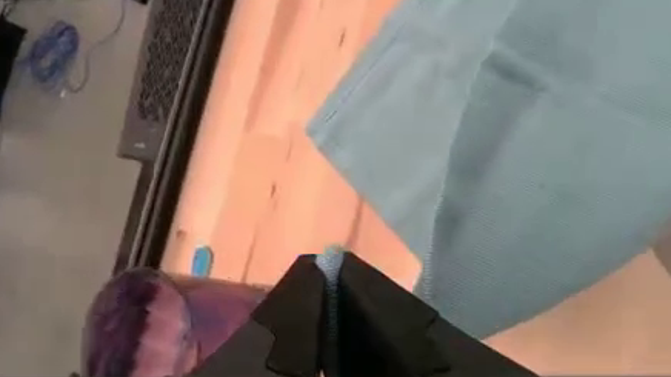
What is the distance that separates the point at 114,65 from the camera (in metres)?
1.88

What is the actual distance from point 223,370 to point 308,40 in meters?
0.39

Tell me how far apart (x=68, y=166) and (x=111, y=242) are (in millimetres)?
438

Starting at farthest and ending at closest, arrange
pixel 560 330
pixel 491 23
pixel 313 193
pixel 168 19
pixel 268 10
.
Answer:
pixel 168 19
pixel 268 10
pixel 313 193
pixel 491 23
pixel 560 330

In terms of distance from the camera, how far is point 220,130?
454mm

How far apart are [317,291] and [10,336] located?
243.5 centimetres

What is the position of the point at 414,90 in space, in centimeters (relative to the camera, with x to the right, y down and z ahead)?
(5.7, -7.2, 37.2)

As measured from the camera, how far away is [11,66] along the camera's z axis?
2.23 metres

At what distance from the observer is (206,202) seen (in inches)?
17.67

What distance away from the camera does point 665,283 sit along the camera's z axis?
11.42 inches

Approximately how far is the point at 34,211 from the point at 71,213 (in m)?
0.27

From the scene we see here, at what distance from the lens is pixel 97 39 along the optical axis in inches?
76.54

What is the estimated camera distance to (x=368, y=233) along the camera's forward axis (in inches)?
14.65

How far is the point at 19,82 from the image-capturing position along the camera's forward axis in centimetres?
220.3

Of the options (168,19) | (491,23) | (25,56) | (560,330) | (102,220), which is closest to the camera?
(560,330)

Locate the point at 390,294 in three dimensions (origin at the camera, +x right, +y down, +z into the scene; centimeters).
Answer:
(0.9, 1.8, 8.3)

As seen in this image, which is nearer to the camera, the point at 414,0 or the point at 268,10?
the point at 414,0

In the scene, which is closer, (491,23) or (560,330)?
(560,330)

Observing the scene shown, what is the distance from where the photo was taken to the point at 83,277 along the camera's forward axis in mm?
1811

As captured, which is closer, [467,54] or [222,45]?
[467,54]

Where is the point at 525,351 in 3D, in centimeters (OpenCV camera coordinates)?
(11.4, 9.9, 31.5)

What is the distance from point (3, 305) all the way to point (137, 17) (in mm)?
1385

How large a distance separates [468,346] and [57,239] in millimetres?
2190
